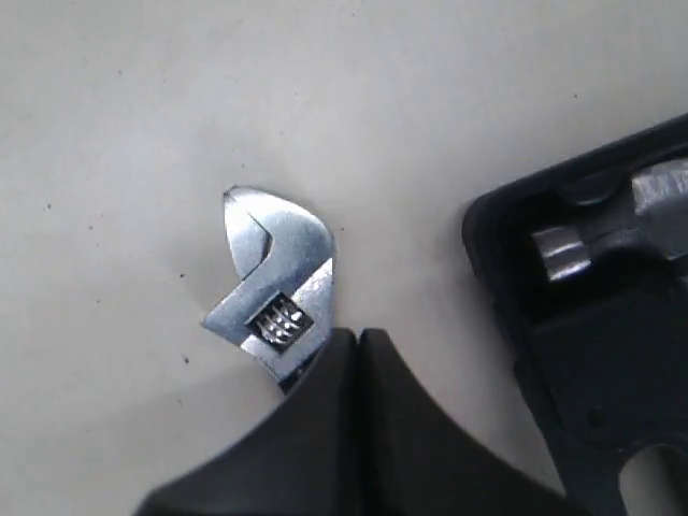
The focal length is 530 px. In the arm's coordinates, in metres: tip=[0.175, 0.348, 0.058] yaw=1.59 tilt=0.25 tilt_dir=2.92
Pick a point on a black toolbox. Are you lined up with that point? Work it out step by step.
Black toolbox: at (602, 355)
Where the gripper would land: (333, 314)
Error right in the picture ≈ 0.077 m
Error up in the picture ≈ -0.004 m
Picture right, in the arm's axes = (cos(yaw), sin(yaw)) = (cos(1.59), sin(1.59)) = (-0.019, 1.000)
Picture up, in the arm's axes = (-sin(yaw), cos(yaw)) = (-1.000, -0.019)
Move = error right × picture right + error up × picture up = 0.077 × (-0.019, 1.000) + (-0.004) × (-1.000, -0.019) = (0.003, 0.077) m
New position = tip + move = (0.175, 0.348) + (0.003, 0.077) = (0.178, 0.425) m
Length of the move = √(0.003² + 0.077²) = 0.077 m
Lined up (within 0.02 m)? 0.077 ≥ 0.02, so no
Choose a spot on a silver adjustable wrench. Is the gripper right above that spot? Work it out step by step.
Silver adjustable wrench: at (273, 281)
Where the gripper would land: (333, 314)
Error right in the picture ≈ -0.021 m
Error up in the picture ≈ 0.010 m
Picture right, in the arm's axes = (cos(yaw), sin(yaw)) = (cos(1.59), sin(1.59)) = (-0.019, 1.000)
Picture up, in the arm's axes = (-sin(yaw), cos(yaw)) = (-1.000, -0.019)
Move = error right × picture right + error up × picture up = -0.021 × (-0.019, 1.000) + 0.010 × (-1.000, -0.019) = (-0.010, -0.021) m
New position = tip + move = (0.175, 0.348) + (-0.010, -0.021) = (0.165, 0.327) m
Length of the move = √((-0.010)² + (-0.021)²) = 0.023 m
Lined up (within 0.02 m)? 0.023 ≥ 0.02, so no
